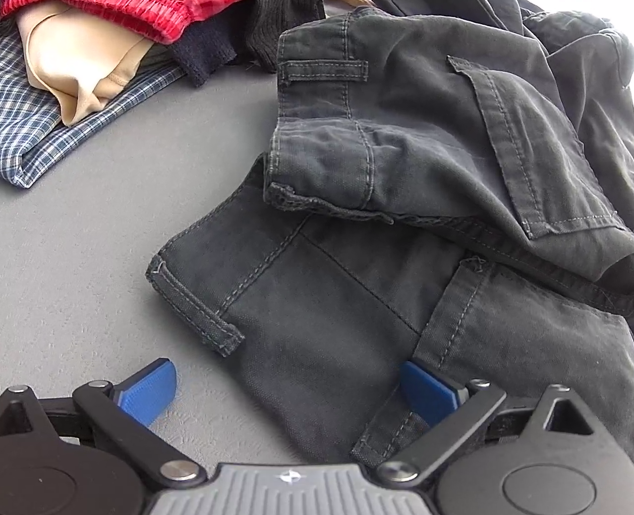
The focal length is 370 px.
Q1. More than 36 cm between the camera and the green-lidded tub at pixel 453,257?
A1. No green-lidded tub in view, so I can't say.

Q2. depth from camera for the grey table at pixel 16,262
(Unit: cm)
A2. Approximately 16.1 cm

